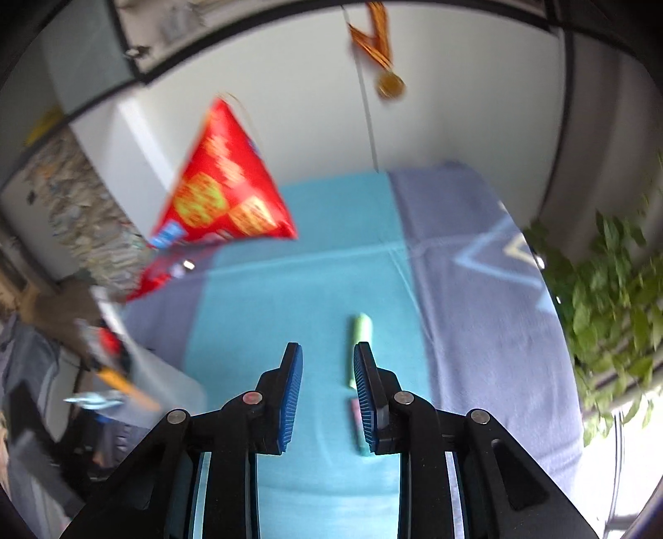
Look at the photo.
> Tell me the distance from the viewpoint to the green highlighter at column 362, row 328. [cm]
21.6 cm
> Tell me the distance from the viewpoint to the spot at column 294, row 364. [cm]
10.3 cm
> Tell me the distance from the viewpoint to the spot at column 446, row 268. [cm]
24.4 cm
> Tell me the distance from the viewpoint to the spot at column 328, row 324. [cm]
24.0 cm
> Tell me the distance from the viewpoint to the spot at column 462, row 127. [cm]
45.5 cm
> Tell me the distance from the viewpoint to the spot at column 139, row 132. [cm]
42.5 cm
